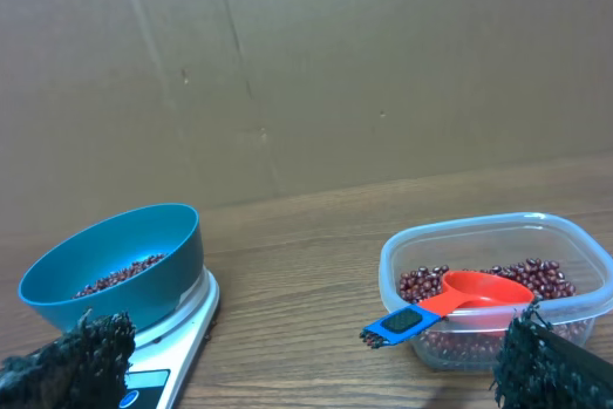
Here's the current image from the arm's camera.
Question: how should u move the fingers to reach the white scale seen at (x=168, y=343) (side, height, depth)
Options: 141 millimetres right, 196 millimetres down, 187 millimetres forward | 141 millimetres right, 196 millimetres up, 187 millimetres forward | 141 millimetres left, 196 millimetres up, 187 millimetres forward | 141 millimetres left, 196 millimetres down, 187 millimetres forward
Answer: 141 millimetres left, 196 millimetres down, 187 millimetres forward

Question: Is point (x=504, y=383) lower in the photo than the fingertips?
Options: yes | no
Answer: yes

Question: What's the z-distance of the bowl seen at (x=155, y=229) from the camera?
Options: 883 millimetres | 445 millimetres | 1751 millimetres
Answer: 445 millimetres

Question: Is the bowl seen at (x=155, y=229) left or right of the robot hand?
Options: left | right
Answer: left

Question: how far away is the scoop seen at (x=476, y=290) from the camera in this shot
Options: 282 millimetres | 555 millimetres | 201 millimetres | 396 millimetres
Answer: 282 millimetres

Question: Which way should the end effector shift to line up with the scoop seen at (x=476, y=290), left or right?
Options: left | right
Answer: right

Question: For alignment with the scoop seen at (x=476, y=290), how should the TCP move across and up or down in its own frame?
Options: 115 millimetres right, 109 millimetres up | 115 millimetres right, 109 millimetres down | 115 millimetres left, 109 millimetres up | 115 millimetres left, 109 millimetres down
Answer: 115 millimetres right, 109 millimetres down

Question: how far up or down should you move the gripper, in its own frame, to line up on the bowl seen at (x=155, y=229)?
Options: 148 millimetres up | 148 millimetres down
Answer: 148 millimetres down

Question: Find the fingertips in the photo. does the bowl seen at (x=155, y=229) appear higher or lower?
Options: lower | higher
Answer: higher

